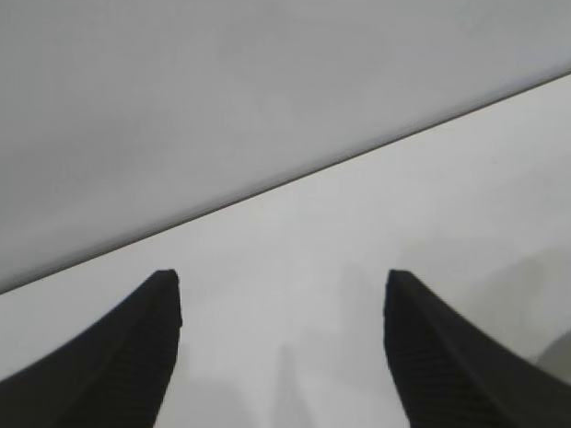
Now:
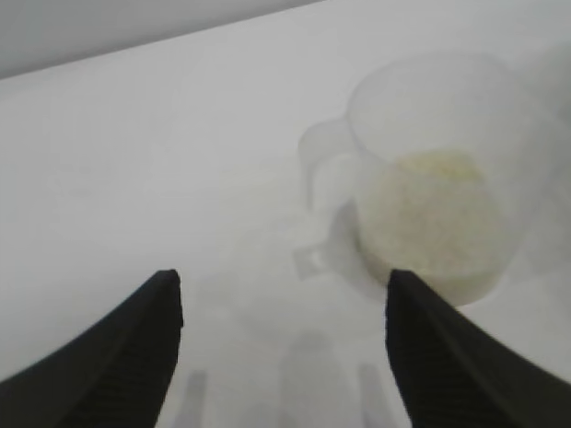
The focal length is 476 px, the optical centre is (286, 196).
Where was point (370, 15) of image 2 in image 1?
[232, 263]
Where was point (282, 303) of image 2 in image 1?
out of view
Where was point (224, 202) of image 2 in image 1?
out of view
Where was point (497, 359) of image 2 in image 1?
on the gripper
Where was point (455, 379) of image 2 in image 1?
on the gripper
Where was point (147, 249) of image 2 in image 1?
out of view
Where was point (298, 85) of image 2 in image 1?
hidden
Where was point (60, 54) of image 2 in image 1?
out of view
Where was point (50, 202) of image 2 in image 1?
out of view
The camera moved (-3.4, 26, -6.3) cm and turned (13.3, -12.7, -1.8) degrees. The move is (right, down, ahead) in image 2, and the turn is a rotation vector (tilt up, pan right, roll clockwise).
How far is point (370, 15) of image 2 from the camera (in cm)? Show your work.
Match in image 1: (232, 263)
Lens distortion: small
Without the rotation = (232, 263) rotated by (-13.3, 12.7, 1.8) degrees = (334, 382)
Parallax in y = 382 − 15 = 367 px
Pixels from centre = 382 − 196 = 186 px
Depth = (focal length × move down − pixels from centre × move ahead) ÷ parallax = (476 × 26 − 186 × (-6.3)) ÷ 367 = (12376 − (-1171.8)) ÷ 367 = 13547.8 ÷ 367 = 36.9 cm
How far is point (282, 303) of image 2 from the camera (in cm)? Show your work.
Match in image 1: out of view, so can't triangulate
Depth ≈ 20.3 cm
